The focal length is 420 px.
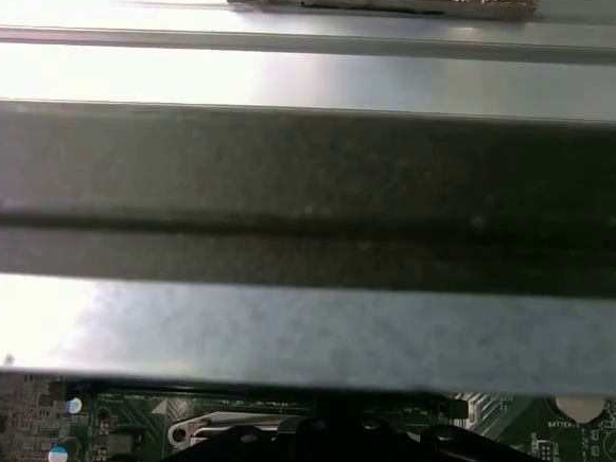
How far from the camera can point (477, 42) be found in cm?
21.7

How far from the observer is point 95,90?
0.214m

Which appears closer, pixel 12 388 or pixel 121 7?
pixel 12 388

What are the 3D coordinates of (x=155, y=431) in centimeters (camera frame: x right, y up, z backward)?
(-6.2, -8.2, -16.9)

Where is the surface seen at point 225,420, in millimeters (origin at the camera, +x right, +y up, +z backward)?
(-33, -77, -169)

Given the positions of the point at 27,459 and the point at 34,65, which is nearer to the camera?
the point at 27,459

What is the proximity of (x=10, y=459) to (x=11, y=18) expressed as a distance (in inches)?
8.34

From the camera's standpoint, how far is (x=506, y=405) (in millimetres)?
170

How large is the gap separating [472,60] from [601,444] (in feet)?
0.609

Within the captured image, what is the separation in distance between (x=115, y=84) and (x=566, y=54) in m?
0.235

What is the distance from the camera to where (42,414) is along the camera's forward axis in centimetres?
17.0

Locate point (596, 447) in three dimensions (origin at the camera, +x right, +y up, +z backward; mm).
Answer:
(117, -88, -167)

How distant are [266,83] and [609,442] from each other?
222mm

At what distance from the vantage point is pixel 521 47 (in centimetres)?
21.8

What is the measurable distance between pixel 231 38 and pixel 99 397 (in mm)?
181

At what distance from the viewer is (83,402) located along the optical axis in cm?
16.7

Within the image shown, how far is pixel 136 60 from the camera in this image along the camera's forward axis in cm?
21.6

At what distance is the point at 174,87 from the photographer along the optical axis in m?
0.215

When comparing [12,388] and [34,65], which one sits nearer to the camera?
[12,388]

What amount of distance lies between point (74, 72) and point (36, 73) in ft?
0.064

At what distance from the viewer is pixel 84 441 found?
168 millimetres
